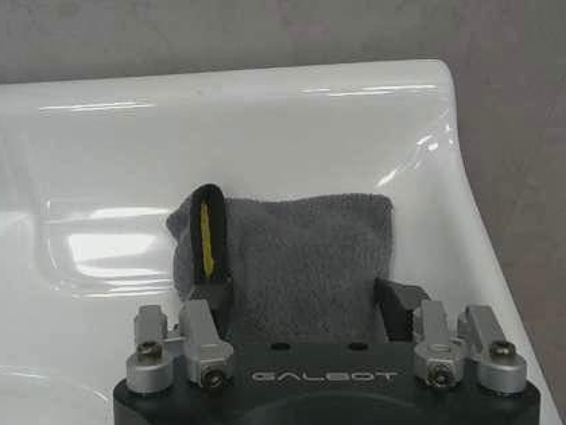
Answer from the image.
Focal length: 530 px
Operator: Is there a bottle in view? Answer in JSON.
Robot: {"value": false}
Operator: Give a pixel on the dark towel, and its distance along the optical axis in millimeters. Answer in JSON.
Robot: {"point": [294, 232], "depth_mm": 233}
